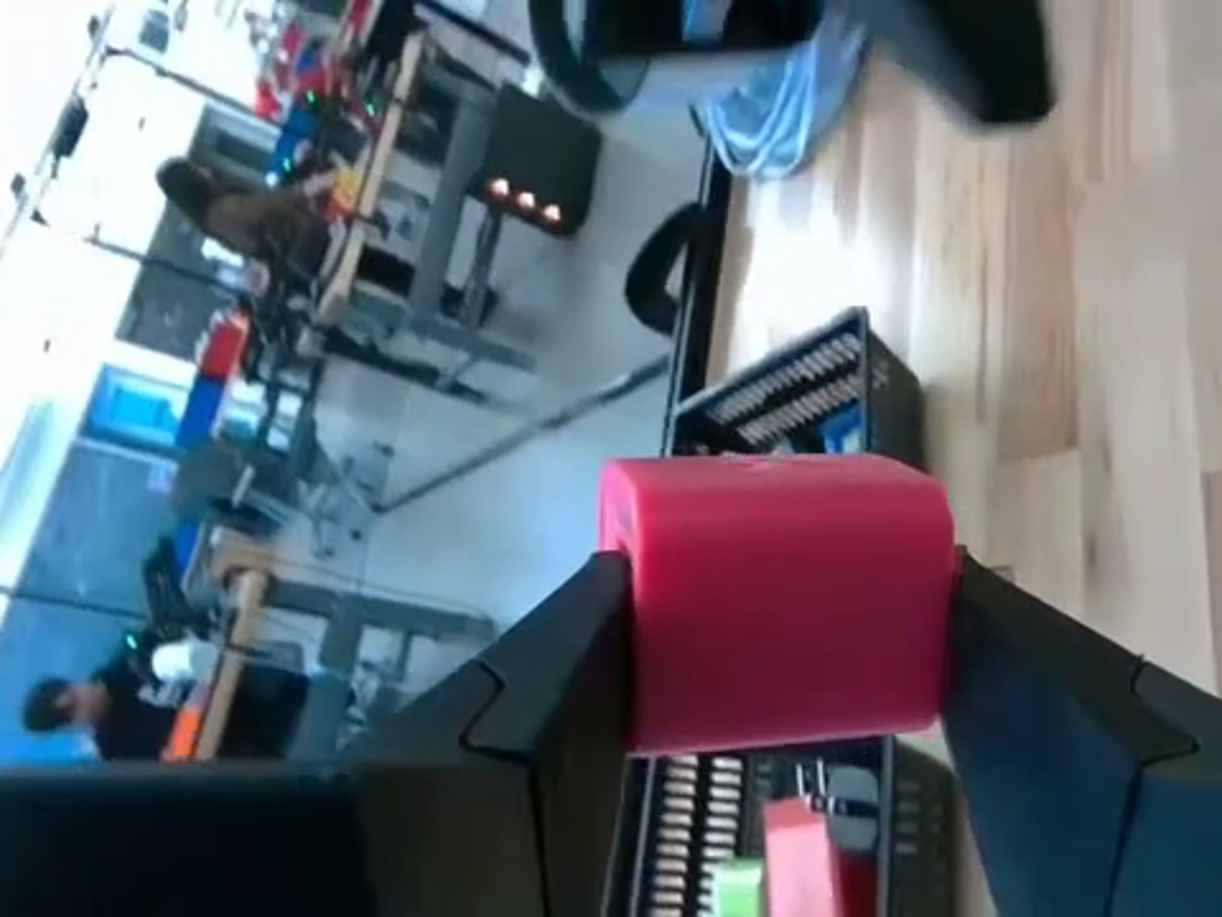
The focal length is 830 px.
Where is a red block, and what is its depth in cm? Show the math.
Pixel: (790, 548)
Edge pixels: (634, 608), (954, 582)
Span in the image = sqrt((954 - 634)^2 + (608 - 582)^2) = 321 px
Actual span ≈ 3.7 cm
Distance from the camera = focal length * actual span / span in the image = 830 * 3.7 / 321 = 9.6 cm
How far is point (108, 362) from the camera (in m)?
3.211
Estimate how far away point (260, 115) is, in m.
3.414
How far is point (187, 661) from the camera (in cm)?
277.7
